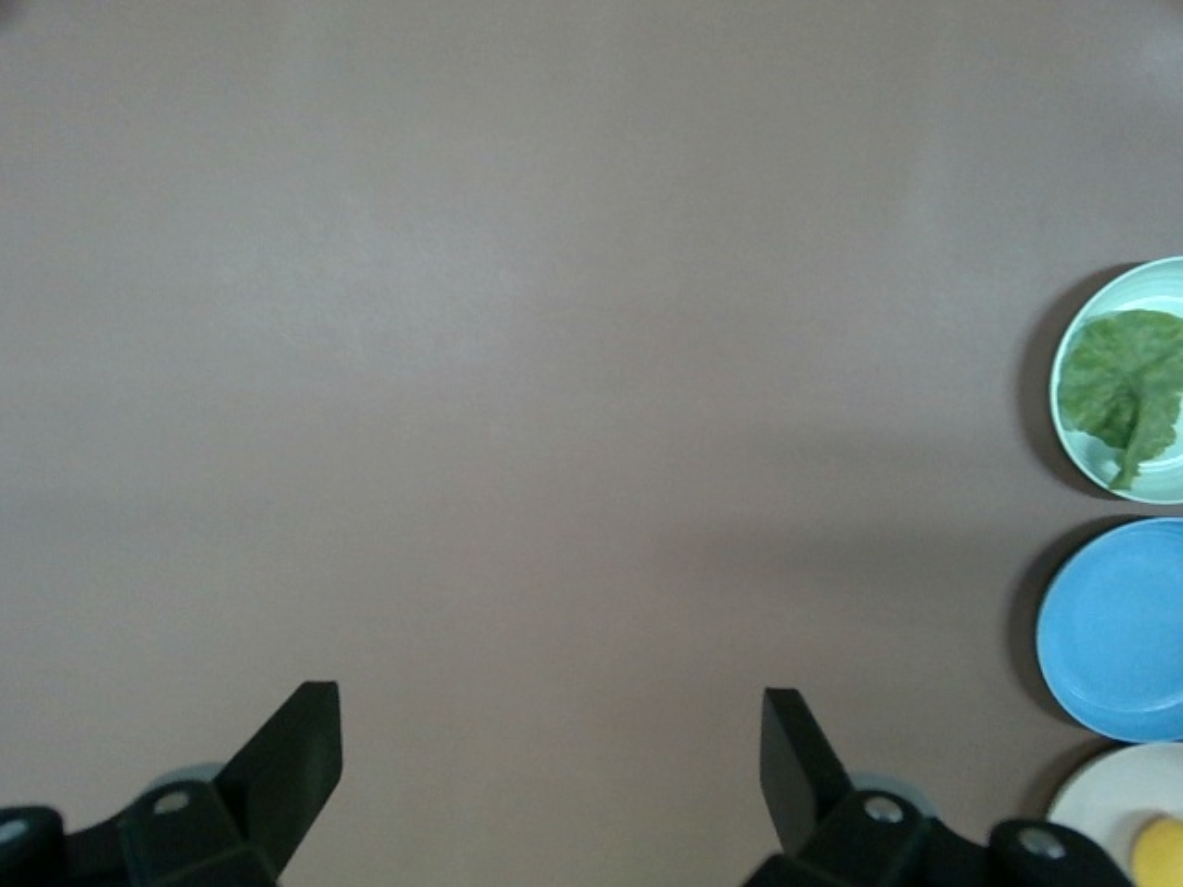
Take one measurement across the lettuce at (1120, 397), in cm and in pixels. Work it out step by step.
True span ≈ 14.6 cm
Edge pixels: (1120, 313), (1120, 488)
Apparent span = 488 - 313 = 175 px
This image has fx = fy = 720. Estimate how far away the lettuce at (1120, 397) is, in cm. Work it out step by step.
Depth = focal length × true span / apparent span = 720 × 14.6 / 175 = 60.1 cm
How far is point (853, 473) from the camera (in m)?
0.611
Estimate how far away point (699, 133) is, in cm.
58.0
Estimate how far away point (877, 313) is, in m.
0.595
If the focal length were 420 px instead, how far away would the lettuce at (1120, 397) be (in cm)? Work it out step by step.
Depth = focal length × true span / apparent span = 420 × 14.6 / 175 = 35.0 cm
